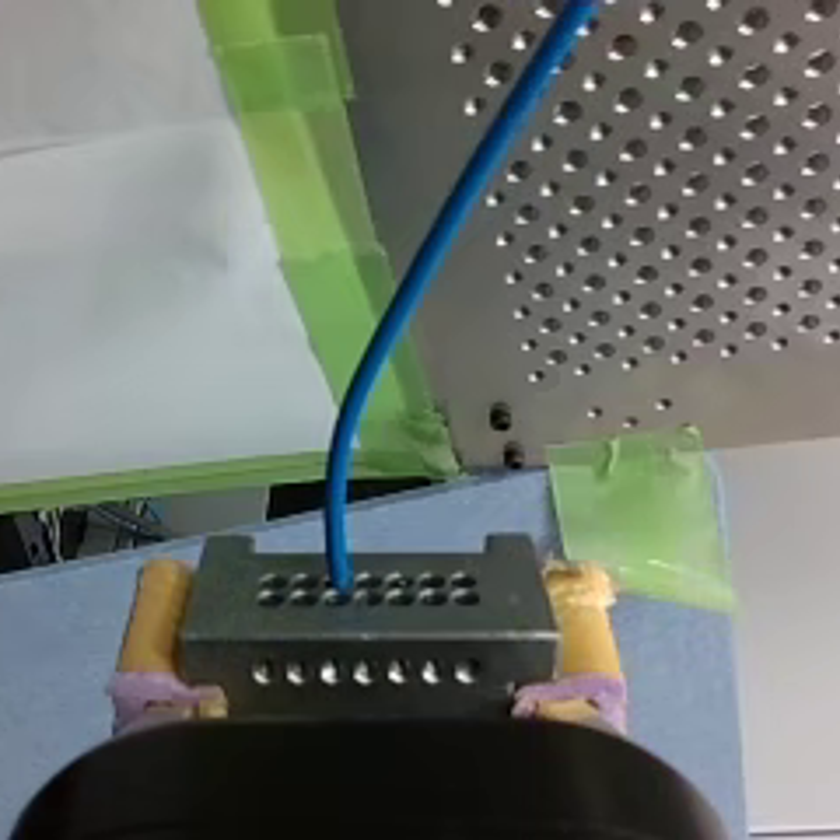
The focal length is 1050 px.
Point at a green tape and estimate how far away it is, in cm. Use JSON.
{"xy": [628, 481], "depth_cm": 50.4}
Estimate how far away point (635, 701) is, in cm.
62.2
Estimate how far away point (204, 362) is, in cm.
46.7
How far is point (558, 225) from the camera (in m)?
0.394
